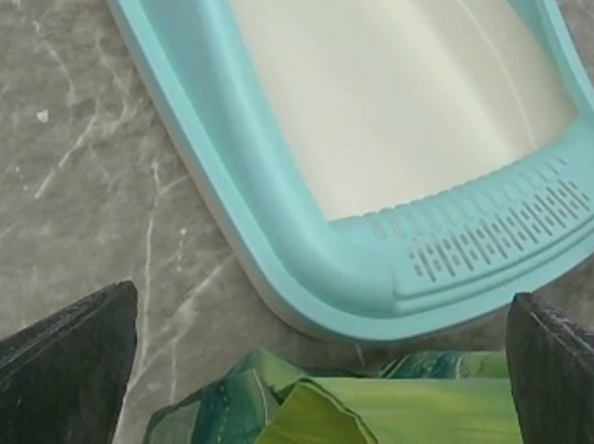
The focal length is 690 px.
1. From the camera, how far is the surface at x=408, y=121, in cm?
60.7 cm.
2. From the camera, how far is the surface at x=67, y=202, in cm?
49.2 cm.
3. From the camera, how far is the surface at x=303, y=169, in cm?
55.4 cm.
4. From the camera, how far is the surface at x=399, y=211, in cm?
44.6 cm.
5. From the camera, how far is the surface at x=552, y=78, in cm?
53.8 cm.
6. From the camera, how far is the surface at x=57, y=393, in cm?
11.3 cm.
